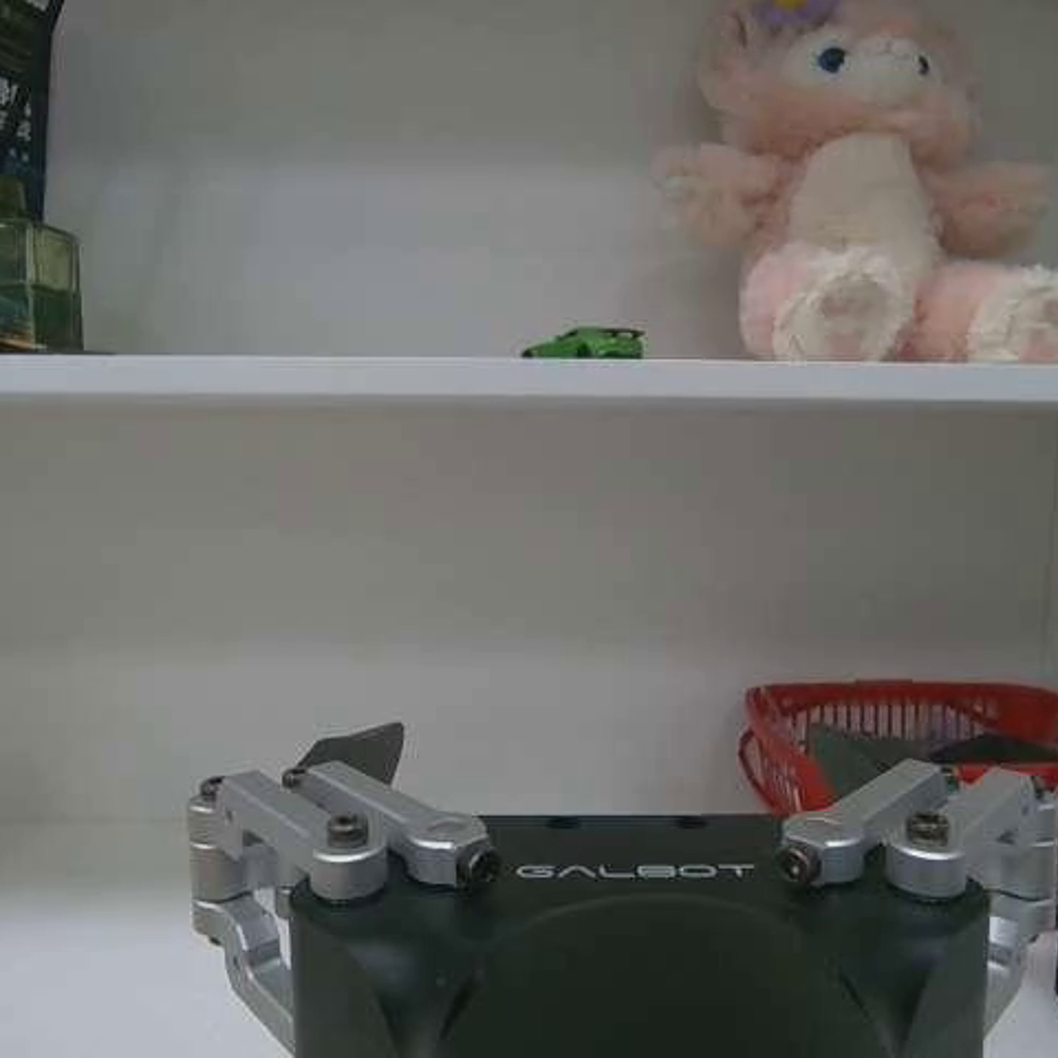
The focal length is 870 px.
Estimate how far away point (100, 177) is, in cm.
63.8
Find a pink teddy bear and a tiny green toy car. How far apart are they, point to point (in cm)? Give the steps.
Pink teddy bear: pixel (873, 186), depth ~ 53.5 cm
Tiny green toy car: pixel (583, 340), depth ~ 48.9 cm
Difference across the image ~ 21.0 cm
Depth difference = 53.5 - 48.9 = 4.6 cm
Distance = sqrt(difference across the image**2 + depth difference**2) = sqrt(21.0**2 + 4.6**2) = 21.5 cm
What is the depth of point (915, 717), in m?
0.686
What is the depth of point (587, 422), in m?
0.663
